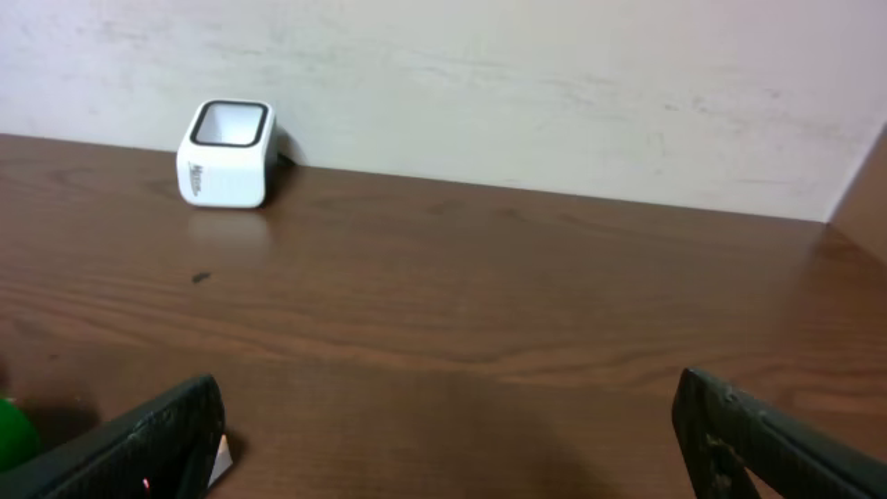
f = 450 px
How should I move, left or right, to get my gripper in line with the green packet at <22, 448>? Left
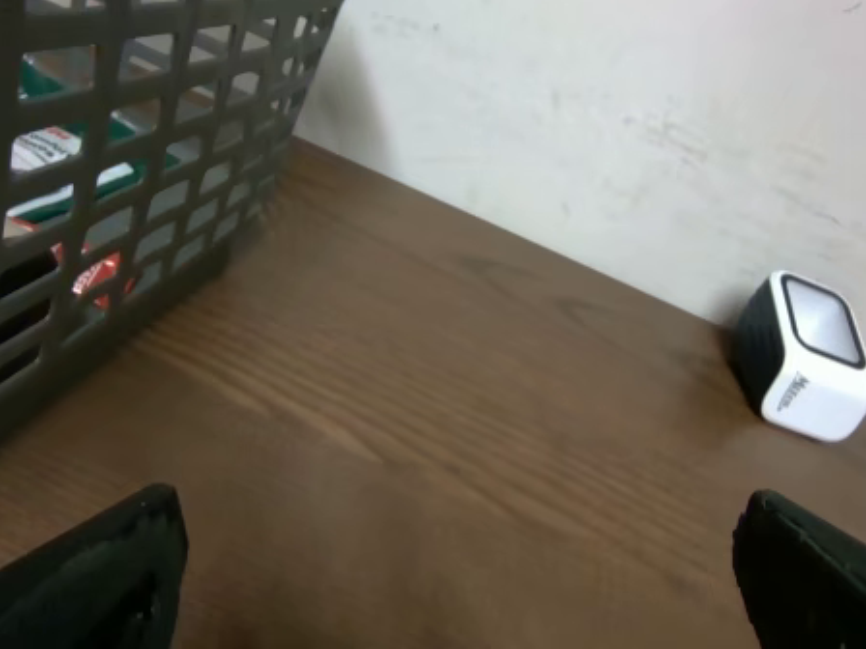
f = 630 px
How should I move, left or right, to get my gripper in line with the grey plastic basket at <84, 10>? Left
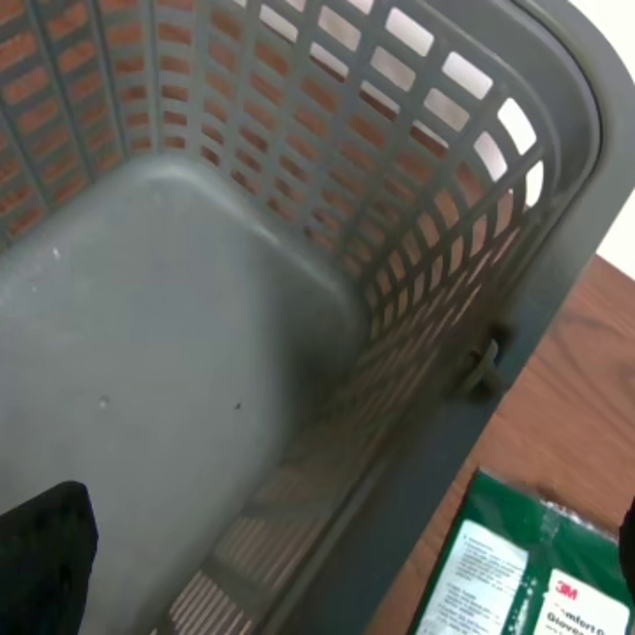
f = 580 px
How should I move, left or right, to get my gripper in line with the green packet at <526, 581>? Right
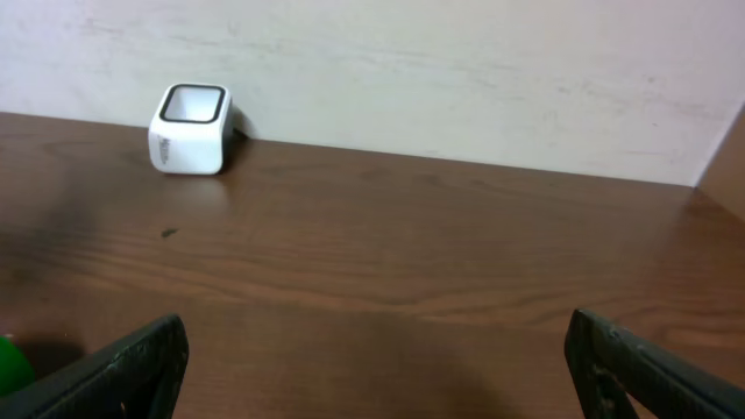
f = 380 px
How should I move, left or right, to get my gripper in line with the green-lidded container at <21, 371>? Left
